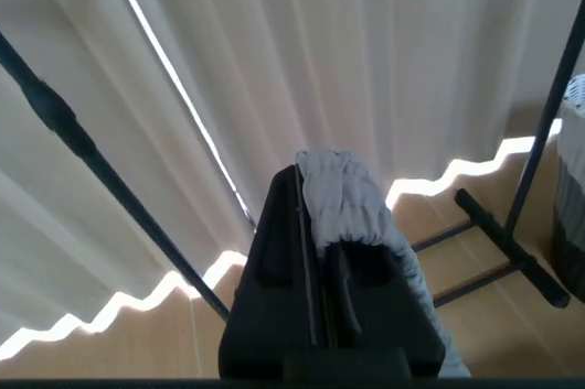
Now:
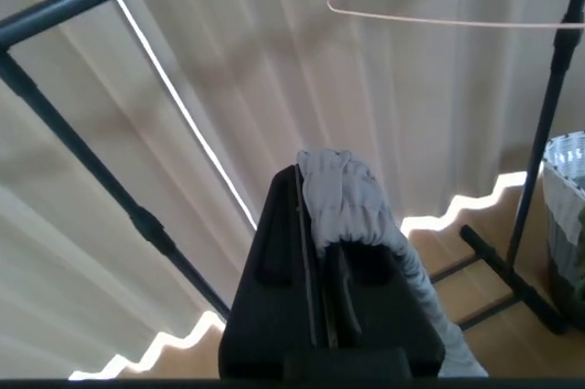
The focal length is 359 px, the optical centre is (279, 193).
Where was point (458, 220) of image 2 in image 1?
[454, 185]
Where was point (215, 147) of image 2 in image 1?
[173, 53]
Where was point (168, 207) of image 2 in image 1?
[117, 132]
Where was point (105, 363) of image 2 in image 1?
[54, 321]
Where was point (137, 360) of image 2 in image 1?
[89, 320]
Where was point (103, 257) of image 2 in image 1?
[38, 189]
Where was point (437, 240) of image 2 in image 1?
[429, 205]
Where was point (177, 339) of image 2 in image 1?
[135, 300]
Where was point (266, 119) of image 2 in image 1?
[236, 23]
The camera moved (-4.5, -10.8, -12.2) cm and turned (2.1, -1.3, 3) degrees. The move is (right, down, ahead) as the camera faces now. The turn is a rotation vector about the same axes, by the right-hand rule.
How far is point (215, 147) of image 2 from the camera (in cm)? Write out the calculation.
Same point in image 1: (173, 53)
Lens distortion: small
Corrected for the turn = (173, 53) rotated by (-2.1, 1.3, -3) degrees = (176, 74)
Parallax in y = 74 - 147 = -73 px
Pixels from centre = 74 - 193 = -119 px
Depth = (focal length · move down - pixels from centre · move ahead) / parallax = (359 · (-10.8) - (-119) · (-12.2)) / (-73) = (-3877.2 - 1451.8) / (-73) = -5329 / (-73) = 73.0 cm
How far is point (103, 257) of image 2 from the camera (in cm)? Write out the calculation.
Same point in image 1: (38, 189)
Lens distortion: small
Corrected for the turn = (38, 189) rotated by (-2.1, 1.3, -3) degrees = (50, 214)
Parallax in x = 50 - 103 = -53 px
Pixels from centre = 50 - 279 = -229 px
Depth = (focal length · move right - pixels from centre · move ahead) / parallax = (359 · (-4.5) - (-229) · (-12.2)) / (-53) = (-1615.5 - 2793.8) / (-53) = -4409.3 / (-53) = 83.2 cm
